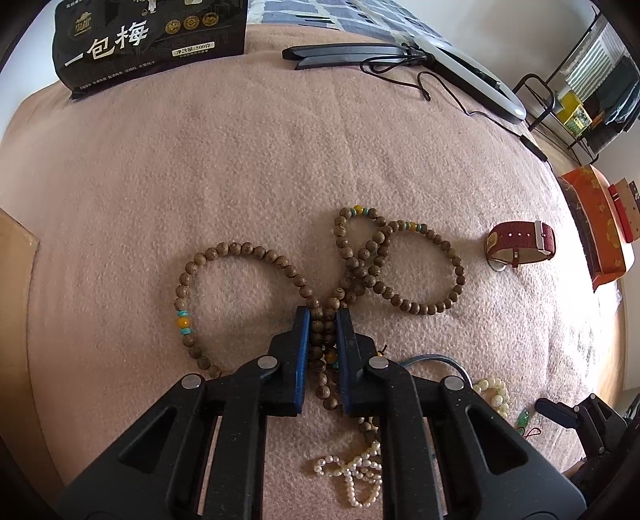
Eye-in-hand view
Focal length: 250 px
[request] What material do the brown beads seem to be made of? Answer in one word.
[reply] Wood
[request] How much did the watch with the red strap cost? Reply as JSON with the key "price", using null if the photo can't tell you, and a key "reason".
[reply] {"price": null, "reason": "The photo does not show what the watch cost."}
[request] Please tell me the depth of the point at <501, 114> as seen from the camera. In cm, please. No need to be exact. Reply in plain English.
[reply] Close to 26cm.
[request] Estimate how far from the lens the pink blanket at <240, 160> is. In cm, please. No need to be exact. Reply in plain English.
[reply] Its depth is about 14cm.
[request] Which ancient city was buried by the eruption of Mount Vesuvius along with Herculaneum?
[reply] Pompeii, in AD 79
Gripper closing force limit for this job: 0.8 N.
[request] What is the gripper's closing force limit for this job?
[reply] The closing force limit is 0.8 N.
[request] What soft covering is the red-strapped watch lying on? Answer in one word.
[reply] Blanket
